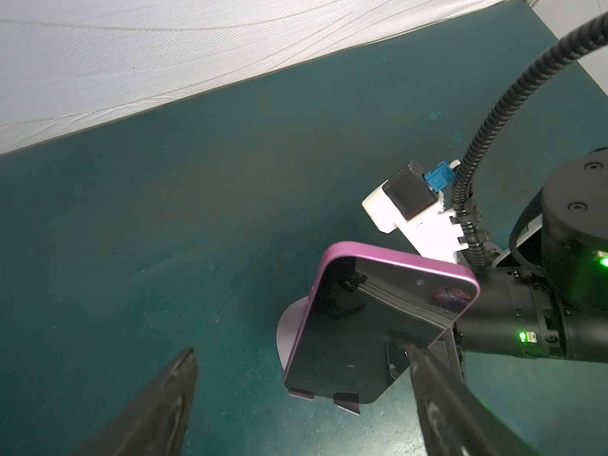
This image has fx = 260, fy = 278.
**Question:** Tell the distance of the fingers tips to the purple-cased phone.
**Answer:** about 5.2 centimetres

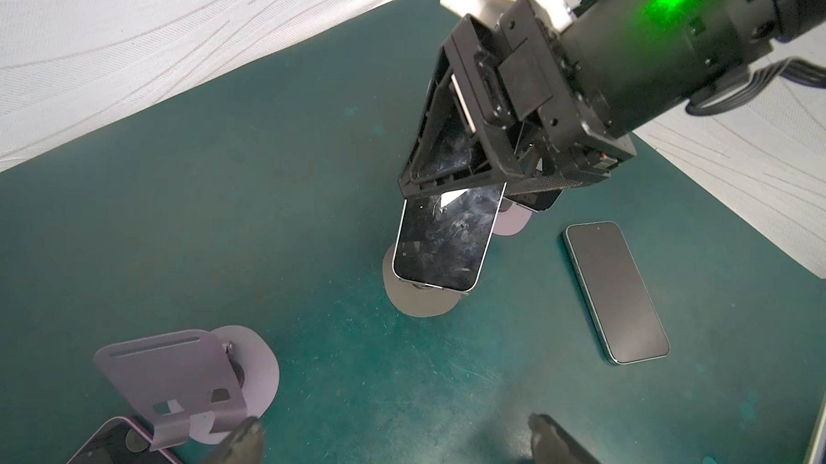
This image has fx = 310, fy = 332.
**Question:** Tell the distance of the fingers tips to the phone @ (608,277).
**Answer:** about 34.1 centimetres

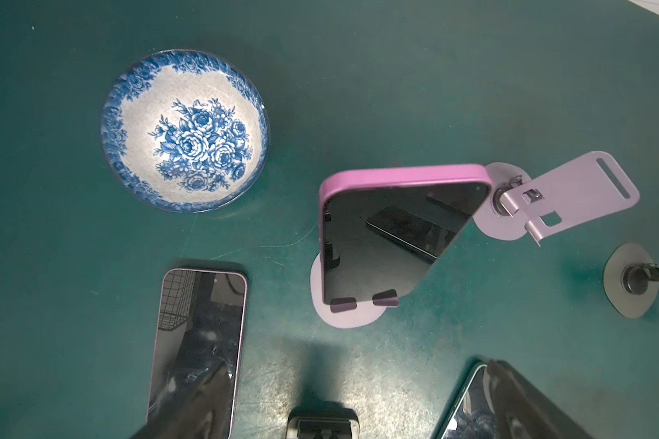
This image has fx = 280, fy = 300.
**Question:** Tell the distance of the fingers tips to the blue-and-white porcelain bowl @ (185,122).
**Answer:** about 25.8 centimetres

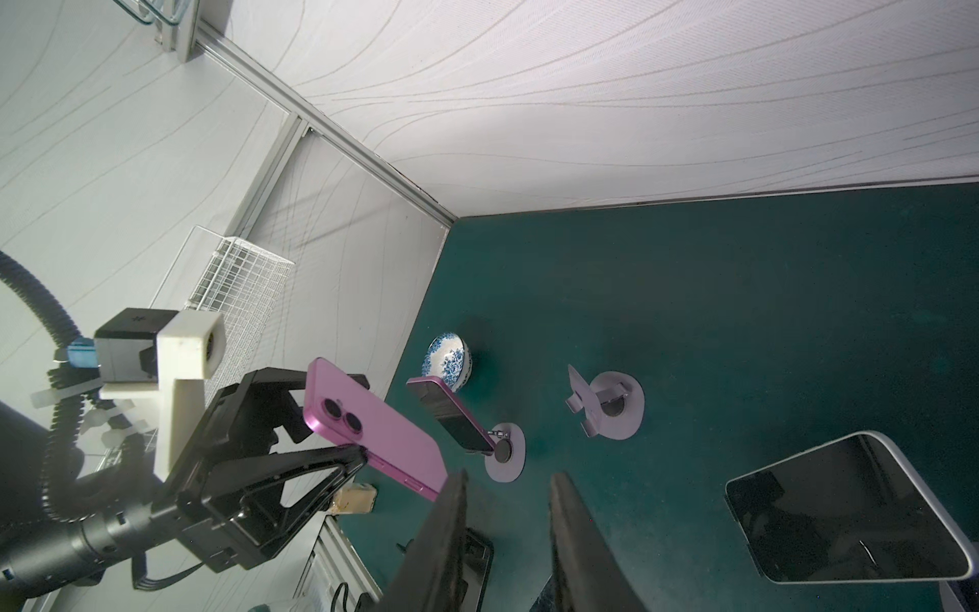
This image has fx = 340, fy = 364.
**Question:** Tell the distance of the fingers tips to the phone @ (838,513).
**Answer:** about 29.0 centimetres

